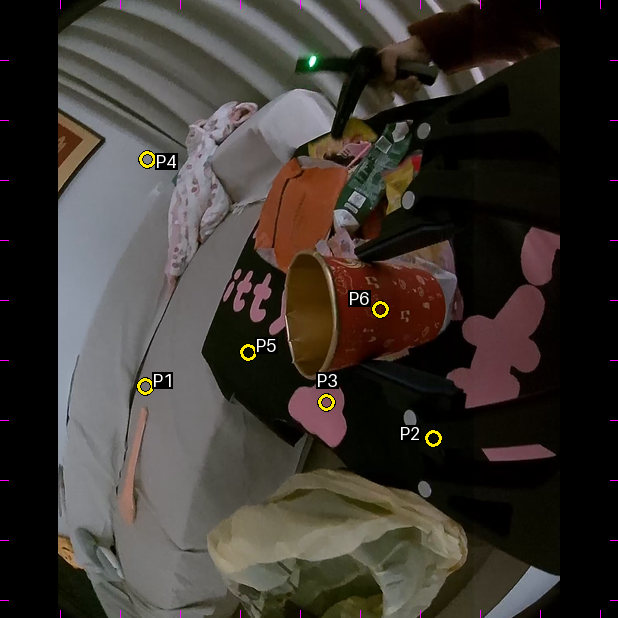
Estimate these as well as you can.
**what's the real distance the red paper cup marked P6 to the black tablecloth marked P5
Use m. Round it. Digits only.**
0.26

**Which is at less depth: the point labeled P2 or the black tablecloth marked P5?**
point labeled P2

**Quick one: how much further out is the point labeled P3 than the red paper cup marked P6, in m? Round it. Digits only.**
0.12

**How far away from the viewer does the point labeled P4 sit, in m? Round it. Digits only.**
0.93

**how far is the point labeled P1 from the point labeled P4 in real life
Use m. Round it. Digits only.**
1.15

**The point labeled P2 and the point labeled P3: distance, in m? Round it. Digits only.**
0.17

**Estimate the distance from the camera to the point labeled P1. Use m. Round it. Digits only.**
0.65

